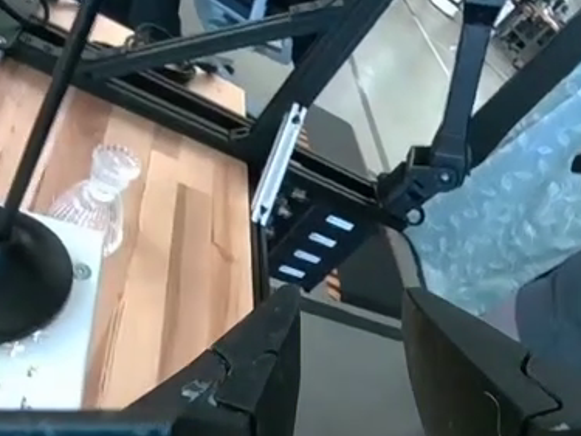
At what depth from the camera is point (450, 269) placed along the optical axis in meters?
2.65

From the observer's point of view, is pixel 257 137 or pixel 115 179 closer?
pixel 115 179

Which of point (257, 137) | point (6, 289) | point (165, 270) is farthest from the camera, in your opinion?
point (257, 137)

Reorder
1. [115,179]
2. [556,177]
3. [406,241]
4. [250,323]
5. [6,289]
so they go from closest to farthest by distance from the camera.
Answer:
1. [250,323]
2. [6,289]
3. [115,179]
4. [556,177]
5. [406,241]

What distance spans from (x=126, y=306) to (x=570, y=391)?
0.42 meters

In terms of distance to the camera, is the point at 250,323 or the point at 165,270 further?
the point at 165,270

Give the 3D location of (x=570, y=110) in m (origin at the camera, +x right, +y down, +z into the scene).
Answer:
(1.349, -0.514, 2.372)

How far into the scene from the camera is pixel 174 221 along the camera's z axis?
1.766 feet

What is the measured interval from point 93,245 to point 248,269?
29.9 centimetres

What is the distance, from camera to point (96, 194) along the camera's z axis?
43.0 centimetres

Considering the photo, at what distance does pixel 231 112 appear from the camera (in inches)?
27.82

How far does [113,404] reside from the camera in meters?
0.38

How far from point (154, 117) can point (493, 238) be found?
2.24m

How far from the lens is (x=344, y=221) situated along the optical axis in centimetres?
76.9

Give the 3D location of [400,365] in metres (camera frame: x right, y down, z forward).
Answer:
(0.449, 0.601, 2.023)

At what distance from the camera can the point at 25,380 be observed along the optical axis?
20.6 cm

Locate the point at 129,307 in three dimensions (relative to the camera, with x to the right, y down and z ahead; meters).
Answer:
(-0.140, 0.078, 0.439)

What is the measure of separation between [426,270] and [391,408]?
1098 mm

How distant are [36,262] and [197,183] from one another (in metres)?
0.38

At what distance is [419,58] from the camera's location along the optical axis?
16.704ft

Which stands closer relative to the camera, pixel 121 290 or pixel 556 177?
pixel 121 290

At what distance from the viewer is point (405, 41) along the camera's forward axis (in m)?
5.20

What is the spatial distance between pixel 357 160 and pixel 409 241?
56.8 cm
